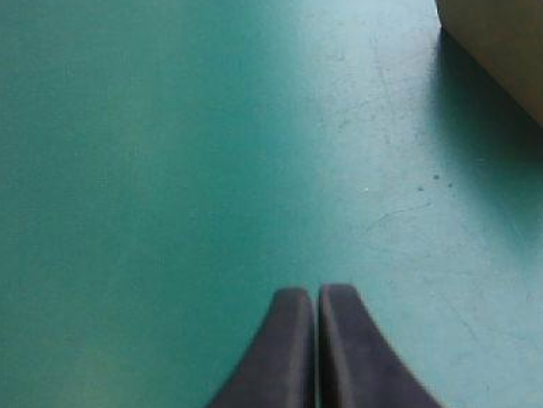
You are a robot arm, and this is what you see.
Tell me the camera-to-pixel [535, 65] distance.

37.5 cm

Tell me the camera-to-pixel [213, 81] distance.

48.7 cm

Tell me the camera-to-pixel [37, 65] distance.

53.4 cm

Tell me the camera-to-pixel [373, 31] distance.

50.6 cm

